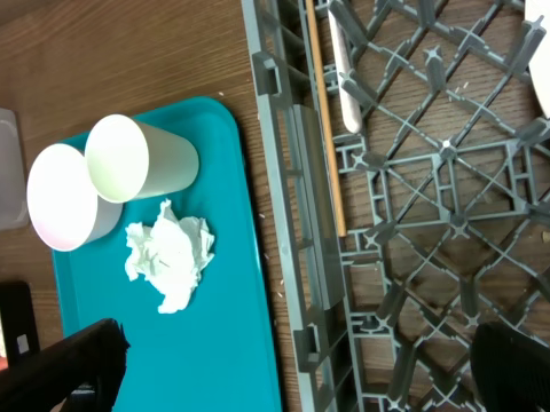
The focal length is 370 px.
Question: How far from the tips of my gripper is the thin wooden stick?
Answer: Looks like 23.3 centimetres.

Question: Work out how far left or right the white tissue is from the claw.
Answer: 13.3 centimetres to the left.

